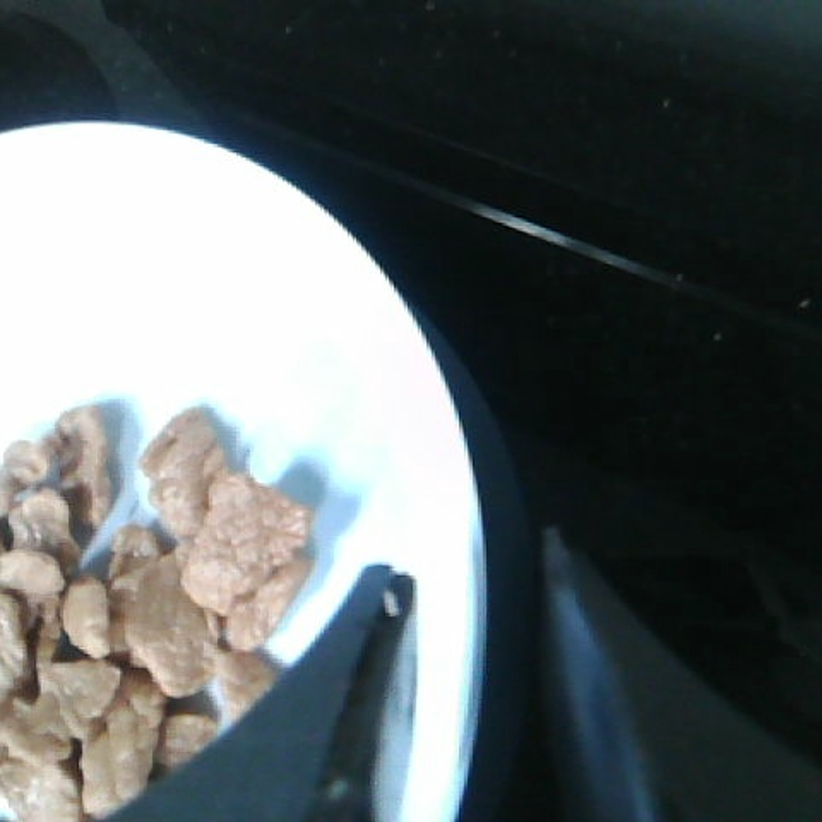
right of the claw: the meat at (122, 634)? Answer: no
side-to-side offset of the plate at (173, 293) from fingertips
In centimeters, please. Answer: left: 6.3 centimeters
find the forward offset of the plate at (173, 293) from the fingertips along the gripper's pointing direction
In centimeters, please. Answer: 7.5 centimeters
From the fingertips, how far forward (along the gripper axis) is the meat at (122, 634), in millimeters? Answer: 31 millimeters
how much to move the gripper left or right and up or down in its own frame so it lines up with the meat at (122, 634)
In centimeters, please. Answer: left: 6.4 centimeters and down: 2.5 centimeters
